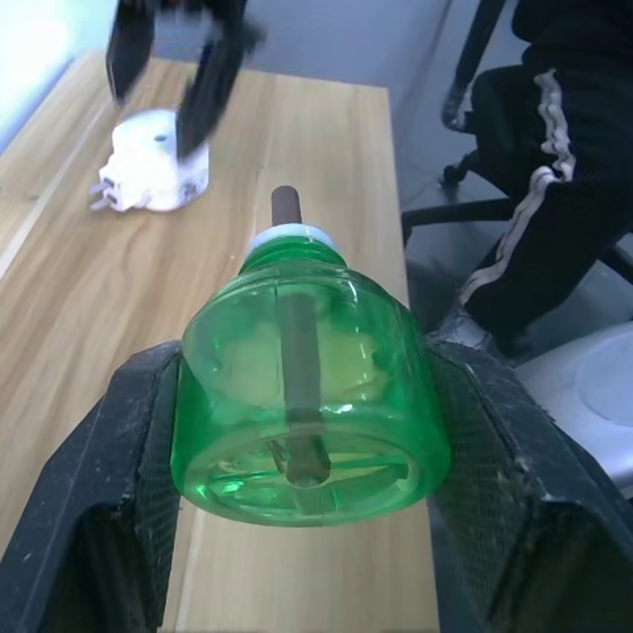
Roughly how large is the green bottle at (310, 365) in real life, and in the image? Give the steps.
True size ≈ 5.9 cm
Endpoints: (310, 227), (310, 525)
Size in pixels = 525 - 227 = 298 px
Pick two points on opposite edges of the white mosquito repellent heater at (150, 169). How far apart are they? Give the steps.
True size ≈ 6.5 cm
Endpoints: (150, 110), (150, 210)
Size in pixels = 210 - 110 = 100 px
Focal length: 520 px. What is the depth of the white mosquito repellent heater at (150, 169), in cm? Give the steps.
Depth = focal length · true size / size in pixels = 520 · 6.5 / 100 = 33.8 cm
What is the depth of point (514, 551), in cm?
6.2
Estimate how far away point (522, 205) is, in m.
0.781
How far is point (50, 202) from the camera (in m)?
0.360
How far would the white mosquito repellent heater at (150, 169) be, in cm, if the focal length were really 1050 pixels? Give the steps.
Depth = focal length · true size / size in pixels = 1050 · 6.5 / 100 = 68.2 cm
